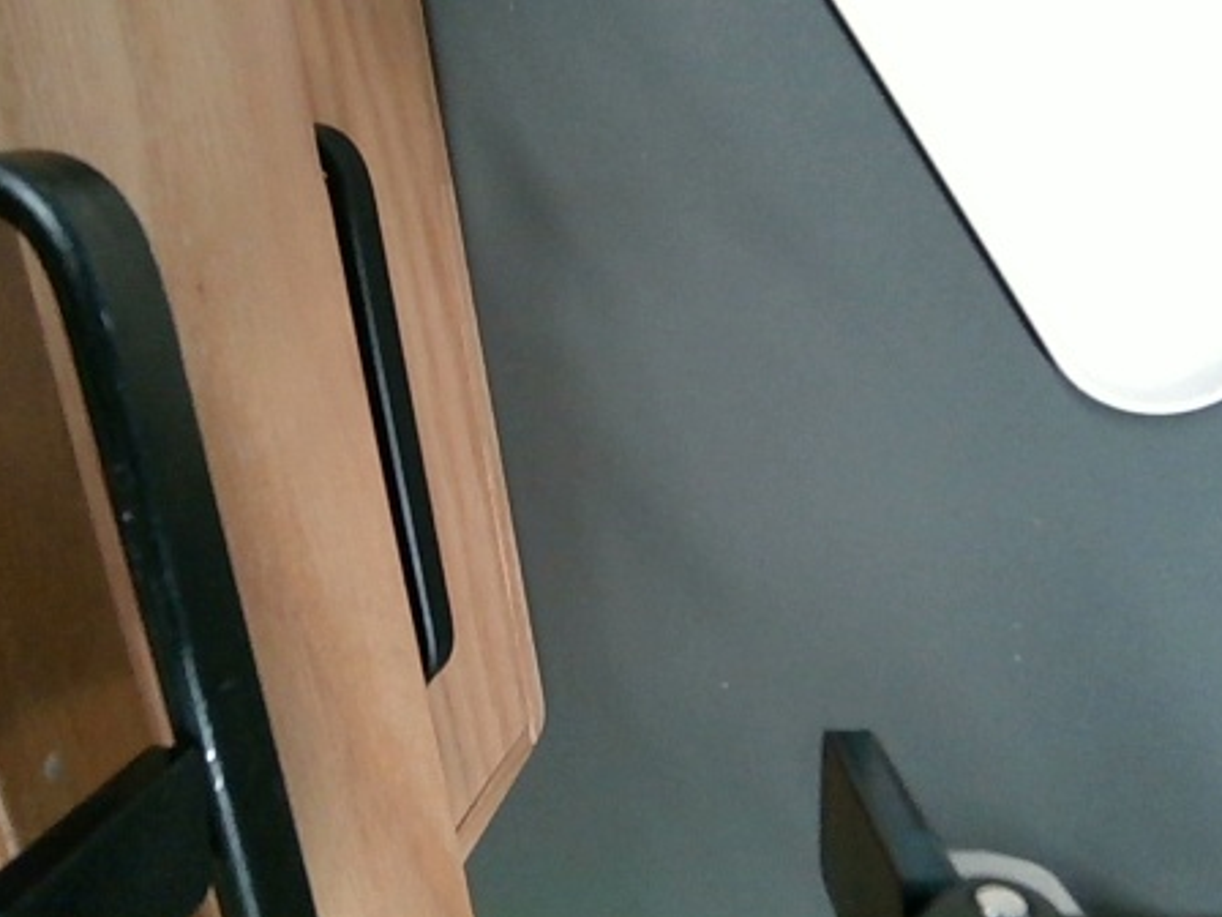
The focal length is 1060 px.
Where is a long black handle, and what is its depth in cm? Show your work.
Pixel: (345, 151)
Opposite edges: (337, 128), (444, 661)
Span in pixels = √((444 - 337)² + (661 - 128)²) = 544 px
Actual span ≈ 15.6 cm
Distance = focal length × actual span / span in pixels = 1060 × 15.6 / 544 = 30.4 cm
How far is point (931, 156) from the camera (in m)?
0.352
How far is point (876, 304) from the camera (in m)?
0.372
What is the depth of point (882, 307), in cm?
37.1
